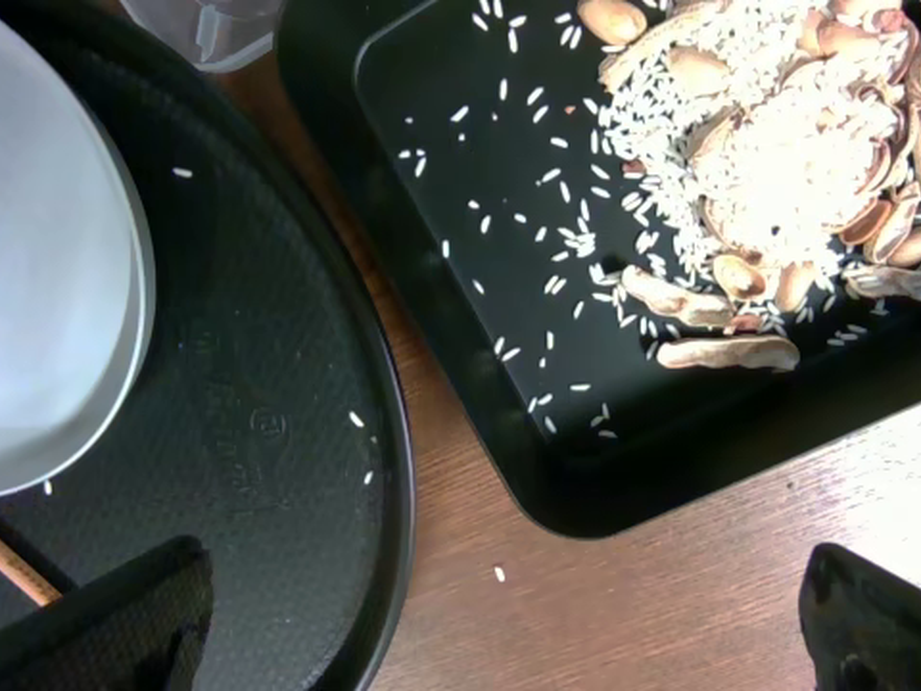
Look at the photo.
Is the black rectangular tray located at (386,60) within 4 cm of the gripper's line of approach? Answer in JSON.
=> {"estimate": false}
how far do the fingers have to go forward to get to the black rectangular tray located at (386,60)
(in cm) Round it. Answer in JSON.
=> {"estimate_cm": 15}
